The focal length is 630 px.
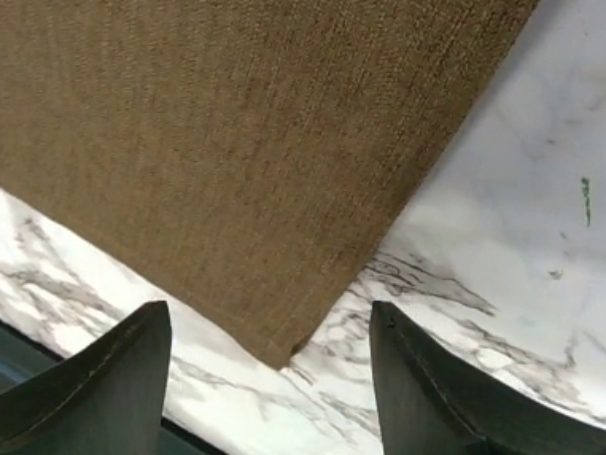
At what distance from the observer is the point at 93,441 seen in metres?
0.092

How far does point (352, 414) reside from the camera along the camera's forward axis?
25.4 cm

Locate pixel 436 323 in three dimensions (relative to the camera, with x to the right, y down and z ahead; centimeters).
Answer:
(4.1, 3.0, 19.4)

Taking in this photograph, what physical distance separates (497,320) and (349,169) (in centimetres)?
6.2

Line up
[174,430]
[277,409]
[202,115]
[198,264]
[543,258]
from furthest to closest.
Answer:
[174,430]
[277,409]
[198,264]
[202,115]
[543,258]

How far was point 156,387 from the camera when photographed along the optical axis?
5.21 inches

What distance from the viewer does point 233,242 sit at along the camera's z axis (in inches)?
8.39

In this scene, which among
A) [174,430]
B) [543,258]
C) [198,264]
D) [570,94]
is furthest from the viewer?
[174,430]

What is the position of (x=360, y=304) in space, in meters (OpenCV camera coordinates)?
(0.019, 0.025, 0.205)

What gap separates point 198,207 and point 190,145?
0.026 meters

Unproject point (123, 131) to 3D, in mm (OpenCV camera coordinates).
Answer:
(-59, -31, 203)

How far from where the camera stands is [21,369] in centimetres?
43.4

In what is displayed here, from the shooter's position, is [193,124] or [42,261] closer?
[193,124]

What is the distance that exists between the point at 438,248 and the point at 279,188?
49 mm

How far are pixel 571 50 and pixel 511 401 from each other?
73 mm

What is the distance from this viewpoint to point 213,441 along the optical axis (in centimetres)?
34.7

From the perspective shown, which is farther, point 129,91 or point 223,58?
point 129,91

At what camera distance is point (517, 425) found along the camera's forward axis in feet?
0.252

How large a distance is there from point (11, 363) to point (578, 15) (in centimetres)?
43.2

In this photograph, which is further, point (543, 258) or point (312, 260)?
point (312, 260)

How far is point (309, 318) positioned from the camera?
22.1 cm

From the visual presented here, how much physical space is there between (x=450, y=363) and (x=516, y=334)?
0.085 meters

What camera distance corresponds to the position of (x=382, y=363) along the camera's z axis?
5.24 inches
